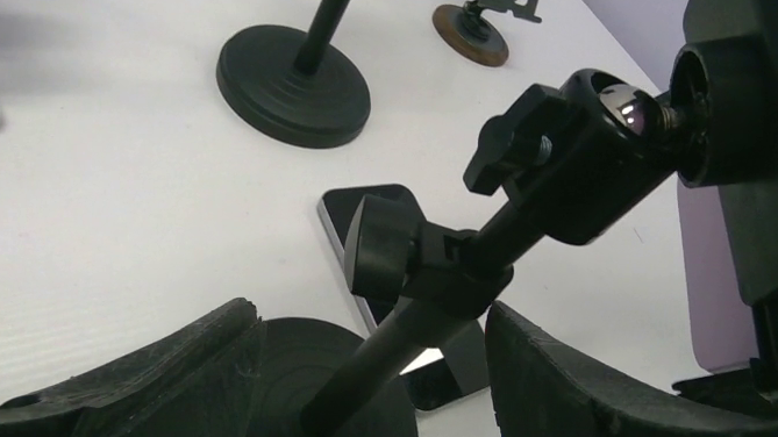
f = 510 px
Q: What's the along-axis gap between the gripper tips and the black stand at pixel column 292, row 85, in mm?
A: around 222 mm
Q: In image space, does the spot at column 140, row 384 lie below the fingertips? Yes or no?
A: yes
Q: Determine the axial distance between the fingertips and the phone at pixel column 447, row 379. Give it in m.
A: around 0.040 m
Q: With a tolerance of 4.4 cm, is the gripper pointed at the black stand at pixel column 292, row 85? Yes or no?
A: no
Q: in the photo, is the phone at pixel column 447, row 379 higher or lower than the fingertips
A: lower
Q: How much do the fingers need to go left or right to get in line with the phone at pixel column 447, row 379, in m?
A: 0.037 m to the right
